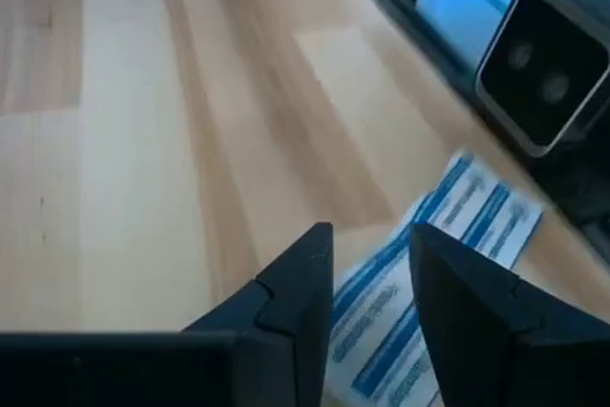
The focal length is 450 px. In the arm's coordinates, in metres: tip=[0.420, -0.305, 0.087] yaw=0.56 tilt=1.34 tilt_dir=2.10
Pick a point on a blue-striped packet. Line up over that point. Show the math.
Blue-striped packet: pixel (378, 377)
Where the gripper would land: (362, 299)
Gap right in the picture: about 0.003 m
Gap up in the picture: about -0.020 m
Picture right, in the arm's axes = (cos(yaw), sin(yaw)) = (cos(0.56), sin(0.56)) = (0.847, 0.531)
Picture up, in the arm's axes = (-sin(yaw), cos(yaw)) = (-0.531, 0.847)
Move = gap right * picture right + gap up * picture up = 0.003 * (0.847, 0.531) + (-0.020) * (-0.531, 0.847) = (0.013, -0.015) m
Goal = tip + move = (0.420, -0.305) + (0.013, -0.015) = (0.433, -0.320) m
Distance to move = sqrt(0.013^2 + (-0.015)^2) = 0.01985 m
Lined up before moving (within 0.02 m)? 0.01985 < 0.02, so yes
